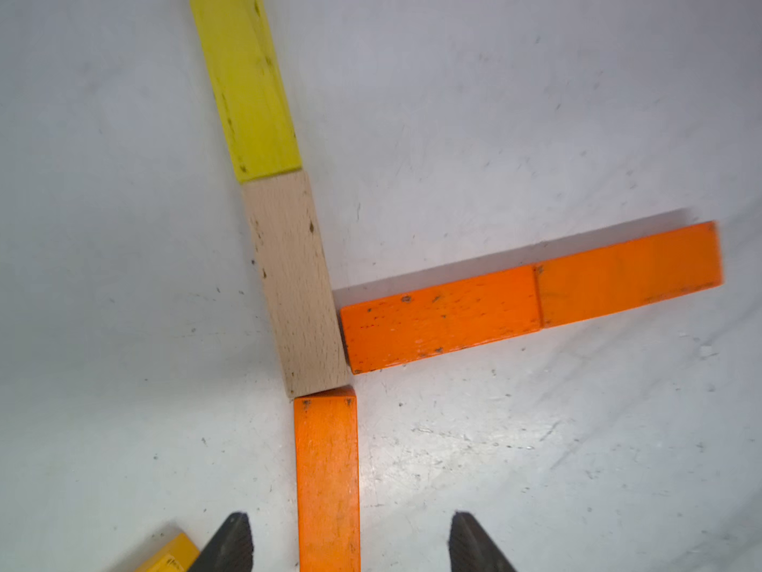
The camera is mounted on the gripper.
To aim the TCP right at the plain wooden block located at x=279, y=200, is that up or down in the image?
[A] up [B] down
A
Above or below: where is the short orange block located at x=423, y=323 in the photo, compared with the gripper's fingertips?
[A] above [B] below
A
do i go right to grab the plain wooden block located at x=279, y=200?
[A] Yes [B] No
B
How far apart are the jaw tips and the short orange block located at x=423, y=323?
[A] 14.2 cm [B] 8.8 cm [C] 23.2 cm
B
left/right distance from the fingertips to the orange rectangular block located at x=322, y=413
left by 0.9 cm
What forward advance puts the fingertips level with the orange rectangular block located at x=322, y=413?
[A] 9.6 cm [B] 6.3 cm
B
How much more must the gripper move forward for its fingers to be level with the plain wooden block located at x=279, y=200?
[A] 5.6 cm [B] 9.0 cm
B
